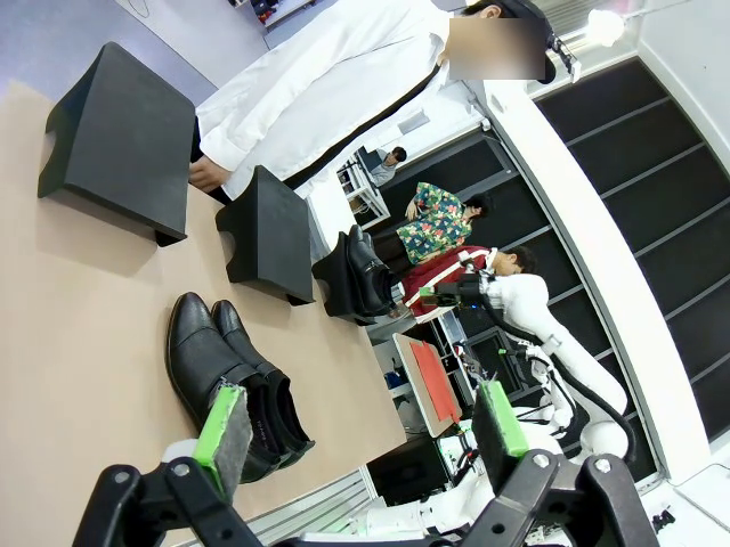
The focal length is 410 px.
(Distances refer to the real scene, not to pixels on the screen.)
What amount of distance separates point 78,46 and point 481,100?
4694mm

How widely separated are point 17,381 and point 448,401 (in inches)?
99.11

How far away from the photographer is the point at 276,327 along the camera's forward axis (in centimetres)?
82.2

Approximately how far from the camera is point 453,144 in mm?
5342

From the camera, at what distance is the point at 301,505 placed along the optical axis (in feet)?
2.617

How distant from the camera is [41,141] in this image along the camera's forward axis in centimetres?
40.1

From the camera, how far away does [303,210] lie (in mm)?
940

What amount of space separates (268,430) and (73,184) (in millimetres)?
382

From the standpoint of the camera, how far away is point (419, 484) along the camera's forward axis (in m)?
2.055

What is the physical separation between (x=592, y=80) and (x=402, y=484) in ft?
17.244

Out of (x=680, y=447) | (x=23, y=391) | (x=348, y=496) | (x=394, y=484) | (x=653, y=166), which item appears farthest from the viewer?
(x=653, y=166)

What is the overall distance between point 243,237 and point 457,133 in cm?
489.3

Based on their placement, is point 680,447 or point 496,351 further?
point 496,351

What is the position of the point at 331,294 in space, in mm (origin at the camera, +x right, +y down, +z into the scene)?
(-91, 41, 1138)

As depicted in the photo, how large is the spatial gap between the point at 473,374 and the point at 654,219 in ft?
8.980

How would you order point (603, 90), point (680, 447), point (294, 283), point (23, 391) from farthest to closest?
point (603, 90), point (680, 447), point (294, 283), point (23, 391)

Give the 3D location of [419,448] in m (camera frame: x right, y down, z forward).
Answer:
(0.292, 0.902, 2.076)

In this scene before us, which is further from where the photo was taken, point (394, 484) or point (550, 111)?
point (550, 111)

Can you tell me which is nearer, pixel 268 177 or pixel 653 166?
pixel 268 177

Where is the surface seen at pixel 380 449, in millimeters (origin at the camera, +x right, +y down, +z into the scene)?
(41, 435, 1000)

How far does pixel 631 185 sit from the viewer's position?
13.177ft

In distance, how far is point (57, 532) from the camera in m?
0.241

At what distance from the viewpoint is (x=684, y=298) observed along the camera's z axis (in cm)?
355.5
